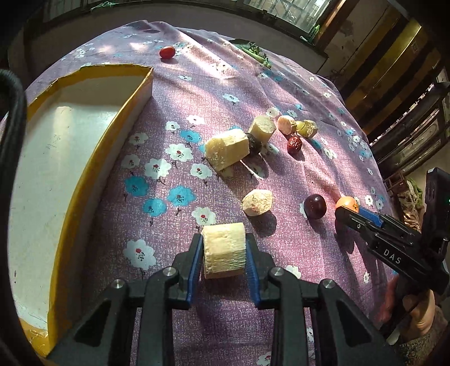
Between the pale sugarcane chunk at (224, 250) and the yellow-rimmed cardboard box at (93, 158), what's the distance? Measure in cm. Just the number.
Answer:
10.3
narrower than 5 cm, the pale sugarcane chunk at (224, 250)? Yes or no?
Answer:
yes
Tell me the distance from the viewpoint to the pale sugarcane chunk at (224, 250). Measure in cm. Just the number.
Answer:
10.1
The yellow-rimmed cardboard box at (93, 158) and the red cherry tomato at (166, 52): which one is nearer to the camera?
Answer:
yellow-rimmed cardboard box
